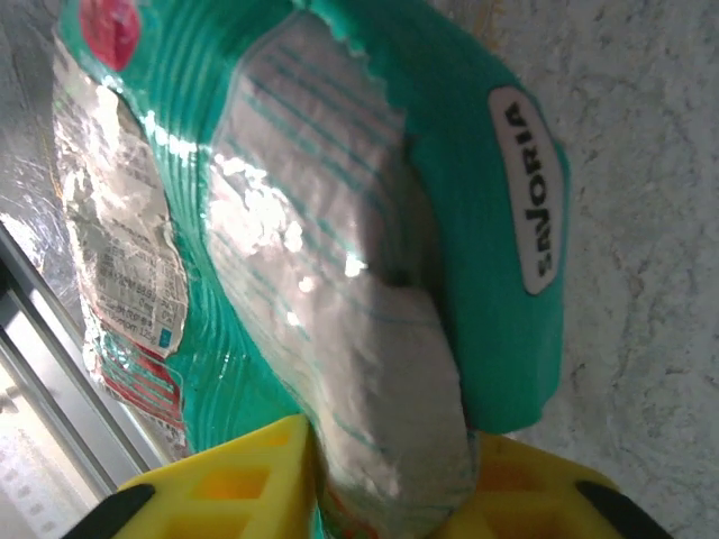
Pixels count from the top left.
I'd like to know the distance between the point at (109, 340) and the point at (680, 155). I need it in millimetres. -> 131
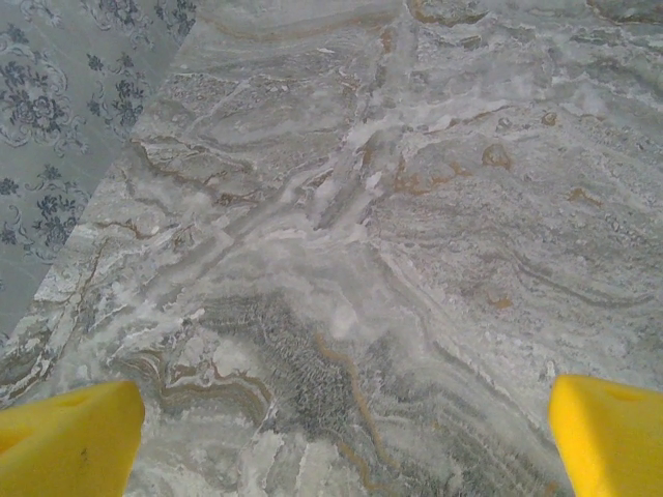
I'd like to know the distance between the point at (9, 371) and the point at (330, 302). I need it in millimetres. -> 174
